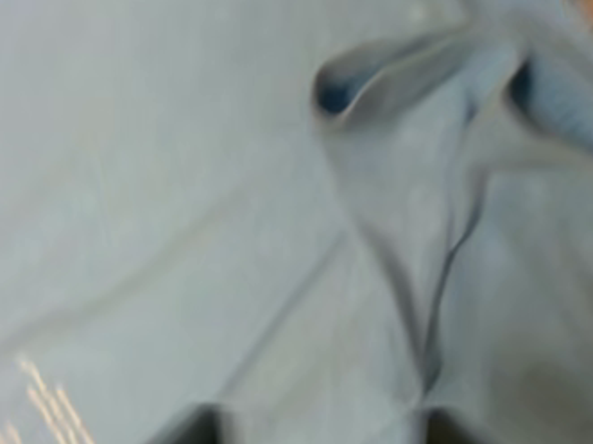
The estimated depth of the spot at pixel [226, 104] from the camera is 199 mm.
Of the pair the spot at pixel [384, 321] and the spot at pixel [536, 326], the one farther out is the spot at pixel [384, 321].
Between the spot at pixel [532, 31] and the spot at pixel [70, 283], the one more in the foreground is the spot at pixel [532, 31].
